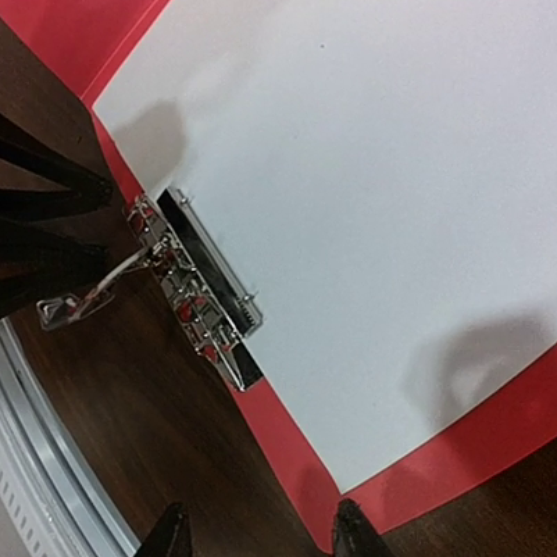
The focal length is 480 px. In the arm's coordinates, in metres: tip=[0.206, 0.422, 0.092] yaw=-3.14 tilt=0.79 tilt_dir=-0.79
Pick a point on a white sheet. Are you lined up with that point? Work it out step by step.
White sheet: at (435, 182)
Spot straight below the gripper: (371, 452)
Offset right in the picture ~ 0.025 m
Offset up in the picture ~ 0.084 m
Picture right, in the arm's axes = (cos(yaw), sin(yaw)) = (cos(-3.14), sin(-3.14)) = (-1.000, -0.002)
Picture up, in the arm's axes = (-sin(yaw), cos(yaw)) = (0.002, -1.000)
Move = offset right * picture right + offset up * picture up = 0.025 * (-1.000, -0.002) + 0.084 * (0.002, -1.000) = (-0.025, -0.084) m
Goal = tip + move = (0.206, 0.422) + (-0.025, -0.084) = (0.181, 0.338) m
Distance to move = sqrt((-0.025)**2 + (-0.084)**2) = 0.088 m
Lined up (within 0.02 m)? 0.088 >= 0.02, so no
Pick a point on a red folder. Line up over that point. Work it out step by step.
Red folder: at (531, 391)
Spot straight below the gripper: (371, 452)
Offset right in the picture ~ 0.051 m
Offset up in the picture ~ 0.020 m
Picture right, in the arm's axes = (cos(yaw), sin(yaw)) = (cos(-3.14), sin(-3.14)) = (-1.000, -0.002)
Picture up, in the arm's axes = (-sin(yaw), cos(yaw)) = (0.002, -1.000)
Move = offset right * picture right + offset up * picture up = 0.051 * (-1.000, -0.002) + 0.020 * (0.002, -1.000) = (-0.051, -0.020) m
Goal = tip + move = (0.206, 0.422) + (-0.051, -0.020) = (0.155, 0.402) m
Distance to move = sqrt((-0.051)**2 + (-0.020)**2) = 0.055 m
Lined up before the move (within 0.02 m)? 0.055 >= 0.02, so no
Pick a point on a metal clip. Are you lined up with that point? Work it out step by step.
Metal clip: at (202, 285)
Spot straight below the gripper: (371, 452)
Offset right in the picture ~ -0.065 m
Offset up in the picture ~ 0.058 m
Picture right, in the arm's axes = (cos(yaw), sin(yaw)) = (cos(-3.14), sin(-3.14)) = (-1.000, -0.002)
Picture up, in the arm's axes = (-sin(yaw), cos(yaw)) = (0.002, -1.000)
Move = offset right * picture right + offset up * picture up = -0.065 * (-1.000, -0.002) + 0.058 * (0.002, -1.000) = (0.065, -0.058) m
Goal = tip + move = (0.206, 0.422) + (0.065, -0.058) = (0.271, 0.364) m
Distance to move = sqrt(0.065**2 + (-0.058)**2) = 0.087 m
Lined up (within 0.02 m)? 0.087 >= 0.02, so no
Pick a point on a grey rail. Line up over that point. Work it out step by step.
Grey rail: at (3, 474)
Spot straight below the gripper: (371, 452)
Offset right in the picture ~ -0.302 m
Offset up in the picture ~ -0.079 m
Picture right, in the arm's axes = (cos(yaw), sin(yaw)) = (cos(-3.14), sin(-3.14)) = (-1.000, -0.002)
Picture up, in the arm's axes = (-sin(yaw), cos(yaw)) = (0.002, -1.000)
Move = offset right * picture right + offset up * picture up = -0.302 * (-1.000, -0.002) + (-0.079) * (0.002, -1.000) = (0.302, 0.080) m
Goal = tip + move = (0.206, 0.422) + (0.302, 0.080) = (0.508, 0.502) m
Distance to move = sqrt(0.302**2 + 0.080**2) = 0.312 m
Lined up before the move (within 0.02 m)? 0.312 >= 0.02, so no
